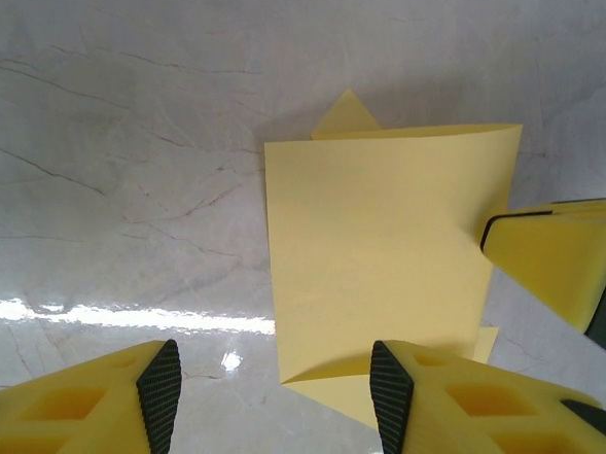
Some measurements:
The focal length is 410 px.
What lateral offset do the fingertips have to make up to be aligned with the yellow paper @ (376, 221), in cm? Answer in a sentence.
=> To be in line with the yellow paper @ (376, 221), the fingertips should slide 4.0 centimetres to the right.
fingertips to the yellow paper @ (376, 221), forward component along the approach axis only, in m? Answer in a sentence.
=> Moving straight along its axis, the tool tip reaches the level of the yellow paper @ (376, 221) after 0.071 metres.
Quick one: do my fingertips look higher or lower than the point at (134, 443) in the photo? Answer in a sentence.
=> In the photo, the fingertips appear higher than the point at (134, 443).
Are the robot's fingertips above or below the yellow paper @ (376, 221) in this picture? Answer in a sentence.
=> The robot's fingertips appear below the yellow paper @ (376, 221) in the picture.
